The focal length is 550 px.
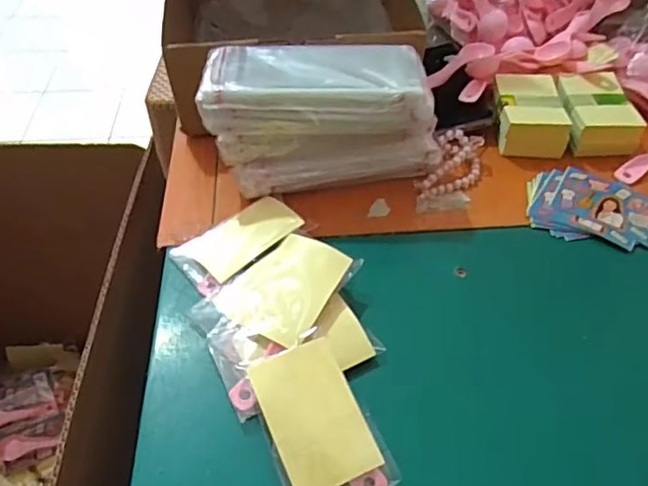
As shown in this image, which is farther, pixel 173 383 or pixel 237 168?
pixel 237 168

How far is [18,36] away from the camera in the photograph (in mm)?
2134

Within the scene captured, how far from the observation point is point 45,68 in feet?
6.671

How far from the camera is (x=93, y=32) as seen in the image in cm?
215.0

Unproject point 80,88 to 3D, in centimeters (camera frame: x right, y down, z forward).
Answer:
(-88.7, -56.2, 197.1)

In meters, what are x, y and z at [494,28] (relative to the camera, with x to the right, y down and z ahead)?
(0.198, -0.251, 0.646)

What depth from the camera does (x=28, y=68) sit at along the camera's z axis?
2.032m

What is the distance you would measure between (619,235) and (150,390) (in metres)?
0.416

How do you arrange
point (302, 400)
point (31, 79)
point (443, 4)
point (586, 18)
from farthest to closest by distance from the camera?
point (31, 79) → point (443, 4) → point (586, 18) → point (302, 400)

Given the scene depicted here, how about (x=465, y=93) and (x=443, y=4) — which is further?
(x=443, y=4)

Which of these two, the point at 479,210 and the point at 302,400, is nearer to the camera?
the point at 302,400

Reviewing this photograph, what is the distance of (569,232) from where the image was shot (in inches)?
19.67

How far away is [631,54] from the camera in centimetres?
61.9

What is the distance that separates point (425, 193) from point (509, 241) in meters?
0.088

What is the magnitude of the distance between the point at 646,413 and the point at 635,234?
0.167m

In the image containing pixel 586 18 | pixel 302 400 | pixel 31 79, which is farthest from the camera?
pixel 31 79

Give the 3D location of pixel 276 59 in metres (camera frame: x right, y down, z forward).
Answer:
(-0.042, -0.163, 0.485)

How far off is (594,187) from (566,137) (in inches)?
2.38

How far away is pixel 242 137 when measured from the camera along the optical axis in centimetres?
47.6

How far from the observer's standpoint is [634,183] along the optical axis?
54.2cm

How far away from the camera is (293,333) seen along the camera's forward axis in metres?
0.398

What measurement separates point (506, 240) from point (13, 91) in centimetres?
202.9

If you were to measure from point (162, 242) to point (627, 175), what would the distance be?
454 mm
